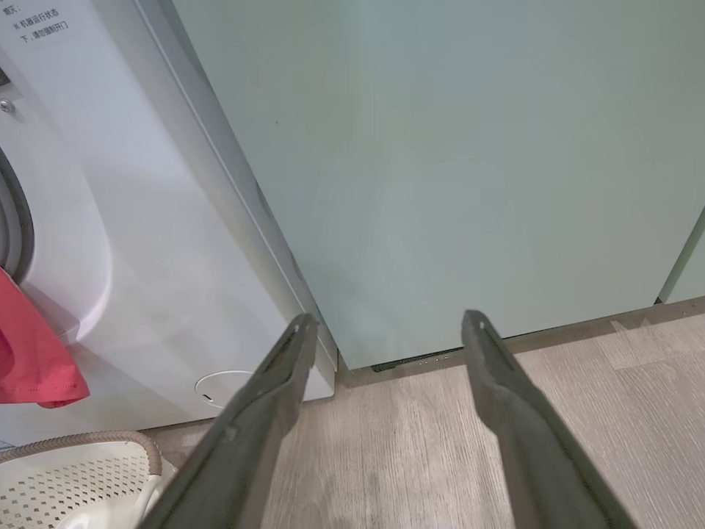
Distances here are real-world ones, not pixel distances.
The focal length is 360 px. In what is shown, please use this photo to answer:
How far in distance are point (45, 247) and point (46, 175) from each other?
0.271 feet

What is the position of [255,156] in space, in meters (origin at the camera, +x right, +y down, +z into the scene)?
(-0.069, -0.077, 0.263)

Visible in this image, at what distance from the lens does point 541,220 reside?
0.319 m

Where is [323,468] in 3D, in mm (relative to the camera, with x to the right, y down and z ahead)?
(-38, 269, 473)

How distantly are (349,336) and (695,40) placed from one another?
39.7 cm

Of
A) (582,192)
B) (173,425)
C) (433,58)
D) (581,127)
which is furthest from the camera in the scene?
(173,425)

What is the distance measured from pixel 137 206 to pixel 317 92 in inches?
6.30

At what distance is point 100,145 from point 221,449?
0.258 metres

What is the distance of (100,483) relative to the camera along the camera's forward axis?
478 millimetres

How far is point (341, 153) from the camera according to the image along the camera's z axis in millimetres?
266

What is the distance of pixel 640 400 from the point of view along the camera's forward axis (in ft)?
1.412

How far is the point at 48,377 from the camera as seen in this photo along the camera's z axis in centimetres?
37.6

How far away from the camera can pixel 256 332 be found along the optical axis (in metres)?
0.399

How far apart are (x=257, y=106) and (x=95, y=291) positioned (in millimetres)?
260

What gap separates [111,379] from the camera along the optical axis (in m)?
0.448

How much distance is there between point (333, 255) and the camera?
334mm

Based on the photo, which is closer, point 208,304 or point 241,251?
point 241,251

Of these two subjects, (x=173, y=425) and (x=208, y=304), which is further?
(x=173, y=425)

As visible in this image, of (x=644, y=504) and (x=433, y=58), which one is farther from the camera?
(x=644, y=504)

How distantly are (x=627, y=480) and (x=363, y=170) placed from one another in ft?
1.496

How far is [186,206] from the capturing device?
28.3cm

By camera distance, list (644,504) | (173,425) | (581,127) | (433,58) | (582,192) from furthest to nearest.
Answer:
(173,425), (644,504), (582,192), (581,127), (433,58)

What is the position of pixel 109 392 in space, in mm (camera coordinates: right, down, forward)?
(-305, 162, 470)
